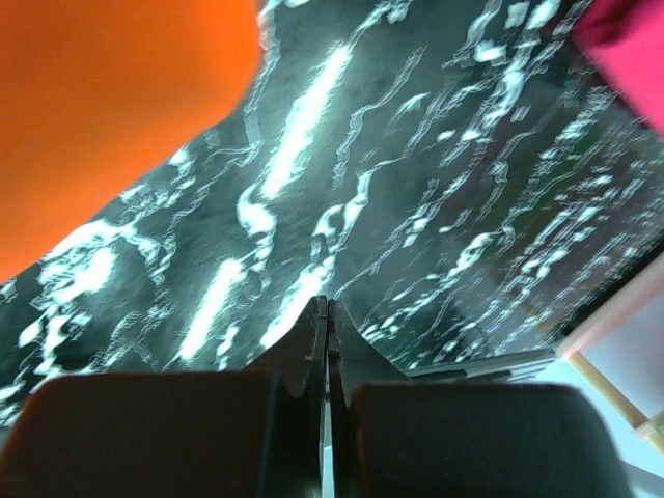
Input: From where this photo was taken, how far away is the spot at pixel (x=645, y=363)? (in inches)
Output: 29.5 in
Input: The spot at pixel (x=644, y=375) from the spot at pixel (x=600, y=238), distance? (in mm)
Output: 433 mm
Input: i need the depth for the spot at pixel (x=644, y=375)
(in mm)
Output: 745 mm
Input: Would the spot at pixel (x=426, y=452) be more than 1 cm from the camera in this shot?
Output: yes
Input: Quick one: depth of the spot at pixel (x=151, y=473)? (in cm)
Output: 2.9 cm
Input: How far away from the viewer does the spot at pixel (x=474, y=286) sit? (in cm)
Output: 41.7 cm
